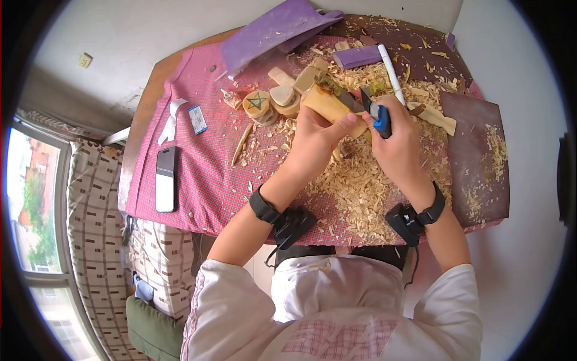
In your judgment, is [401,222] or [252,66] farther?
[252,66]

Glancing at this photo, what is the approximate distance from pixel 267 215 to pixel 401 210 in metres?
0.194

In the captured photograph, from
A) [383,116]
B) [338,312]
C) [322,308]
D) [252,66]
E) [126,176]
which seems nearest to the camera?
[383,116]

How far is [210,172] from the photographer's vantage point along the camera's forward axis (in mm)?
340

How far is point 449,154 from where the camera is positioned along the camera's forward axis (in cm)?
25.3

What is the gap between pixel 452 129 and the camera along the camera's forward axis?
0.239 meters

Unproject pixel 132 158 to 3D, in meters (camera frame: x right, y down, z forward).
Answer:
(-0.492, -0.064, 0.417)

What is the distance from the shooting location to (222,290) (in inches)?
8.34

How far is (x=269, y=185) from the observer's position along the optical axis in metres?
0.240

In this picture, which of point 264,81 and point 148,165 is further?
point 148,165

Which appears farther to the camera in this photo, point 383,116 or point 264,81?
point 264,81

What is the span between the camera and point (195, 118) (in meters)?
0.367

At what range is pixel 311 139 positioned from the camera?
0.693ft

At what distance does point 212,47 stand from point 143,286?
1.321 m

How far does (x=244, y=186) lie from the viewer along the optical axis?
32.1 centimetres

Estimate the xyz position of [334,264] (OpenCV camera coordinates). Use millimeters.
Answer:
(108, 209, 412)

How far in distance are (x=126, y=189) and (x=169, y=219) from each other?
0.247m

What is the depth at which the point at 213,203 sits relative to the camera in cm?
32.1

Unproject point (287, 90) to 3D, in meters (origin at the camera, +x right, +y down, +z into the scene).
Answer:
(-0.005, -0.150, 0.287)

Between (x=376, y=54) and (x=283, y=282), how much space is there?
569mm

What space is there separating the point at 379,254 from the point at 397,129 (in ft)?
1.184

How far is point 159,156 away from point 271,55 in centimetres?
35.9

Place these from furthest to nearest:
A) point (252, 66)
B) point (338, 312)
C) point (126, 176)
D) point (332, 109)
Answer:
point (126, 176) → point (252, 66) → point (338, 312) → point (332, 109)
